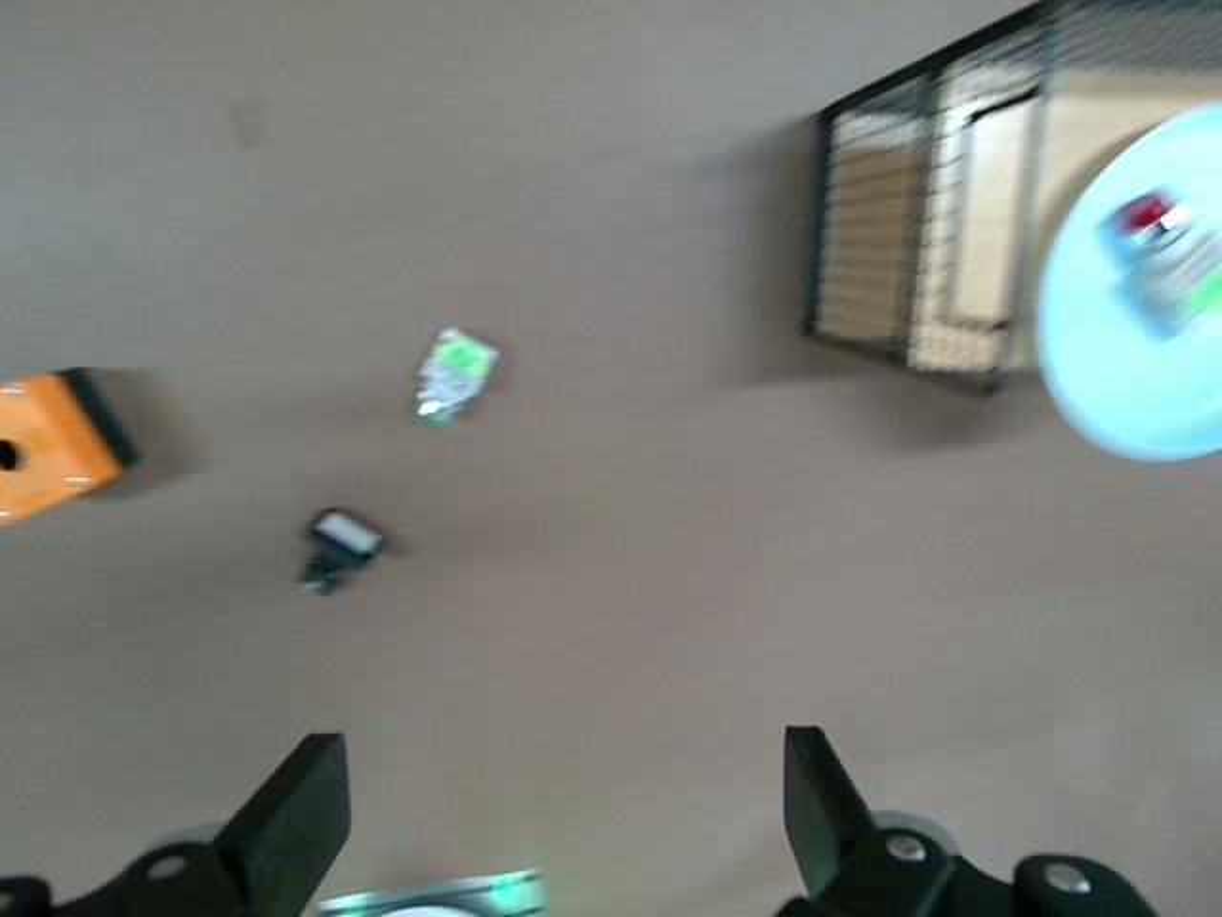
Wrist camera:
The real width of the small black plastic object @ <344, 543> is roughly 4.6 cm.
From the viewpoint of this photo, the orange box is 46.8 cm away.
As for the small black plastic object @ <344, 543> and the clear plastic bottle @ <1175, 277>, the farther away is the small black plastic object.
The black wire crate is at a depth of 37.9 cm.
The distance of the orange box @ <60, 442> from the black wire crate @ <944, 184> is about 54.7 cm.
